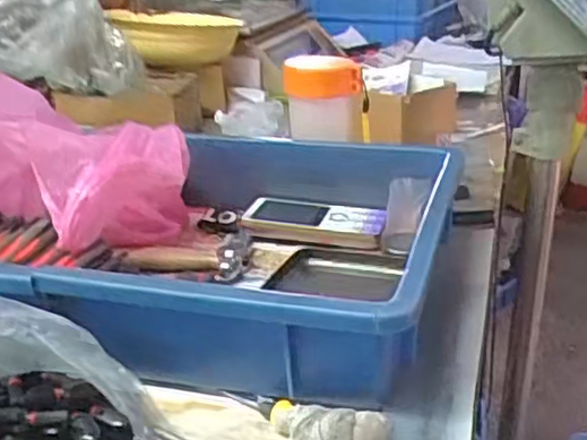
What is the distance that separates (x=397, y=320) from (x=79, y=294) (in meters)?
0.180

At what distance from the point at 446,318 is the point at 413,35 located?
1.146m

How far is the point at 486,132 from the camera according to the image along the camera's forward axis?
93.4 cm

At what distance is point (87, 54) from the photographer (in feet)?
2.792

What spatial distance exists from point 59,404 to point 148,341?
6.1cm

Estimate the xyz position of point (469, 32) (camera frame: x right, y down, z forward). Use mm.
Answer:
(404, -428, 1644)

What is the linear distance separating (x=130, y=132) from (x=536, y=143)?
456 millimetres

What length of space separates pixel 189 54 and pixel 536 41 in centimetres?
50.7

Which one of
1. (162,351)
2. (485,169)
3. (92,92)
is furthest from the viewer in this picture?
(92,92)

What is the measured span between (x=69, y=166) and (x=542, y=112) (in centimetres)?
50.1

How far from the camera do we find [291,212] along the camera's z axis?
657mm

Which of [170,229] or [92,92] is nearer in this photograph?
[170,229]

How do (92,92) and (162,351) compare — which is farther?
(92,92)

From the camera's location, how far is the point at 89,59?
853 mm

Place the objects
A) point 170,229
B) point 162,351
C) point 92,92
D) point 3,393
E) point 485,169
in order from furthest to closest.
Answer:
point 92,92, point 485,169, point 170,229, point 162,351, point 3,393

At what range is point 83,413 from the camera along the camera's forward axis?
0.384 meters

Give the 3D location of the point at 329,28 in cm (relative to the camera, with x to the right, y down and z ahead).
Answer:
(8.0, -40.5, 156.6)

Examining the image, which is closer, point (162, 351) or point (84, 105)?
point (162, 351)

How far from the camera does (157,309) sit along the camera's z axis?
15.95 inches

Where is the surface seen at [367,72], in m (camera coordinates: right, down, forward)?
(0.096, -0.189, 0.938)

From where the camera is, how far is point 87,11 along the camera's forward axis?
0.861 metres

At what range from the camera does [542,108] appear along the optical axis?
0.765 meters

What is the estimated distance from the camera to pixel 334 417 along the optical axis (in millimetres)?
363
